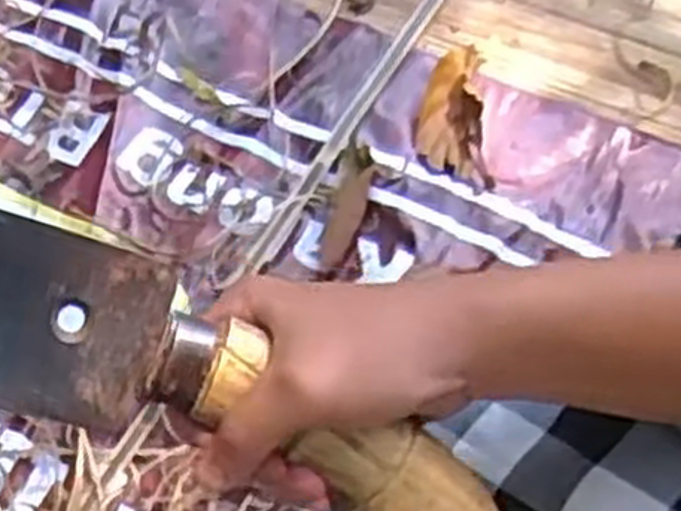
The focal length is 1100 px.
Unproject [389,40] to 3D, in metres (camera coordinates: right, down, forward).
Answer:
(0.029, -0.153, 0.839)

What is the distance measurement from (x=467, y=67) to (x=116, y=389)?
0.48 meters

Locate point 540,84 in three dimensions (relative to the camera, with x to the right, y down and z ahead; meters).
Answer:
(0.128, -0.115, 0.823)

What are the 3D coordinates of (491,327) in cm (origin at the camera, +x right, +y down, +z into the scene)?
(4.9, 2.6, 40.9)

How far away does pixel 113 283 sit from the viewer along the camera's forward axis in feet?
1.29

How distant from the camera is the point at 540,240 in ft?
2.43

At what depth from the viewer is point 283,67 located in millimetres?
809

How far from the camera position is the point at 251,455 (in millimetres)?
395

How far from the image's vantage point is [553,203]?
2.501 ft

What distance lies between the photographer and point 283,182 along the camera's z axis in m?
0.76

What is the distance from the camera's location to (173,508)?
0.62m

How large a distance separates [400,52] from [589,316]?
0.45 m

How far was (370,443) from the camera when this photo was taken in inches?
16.50

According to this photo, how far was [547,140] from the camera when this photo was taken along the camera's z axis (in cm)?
79.3

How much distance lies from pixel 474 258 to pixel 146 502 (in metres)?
0.26
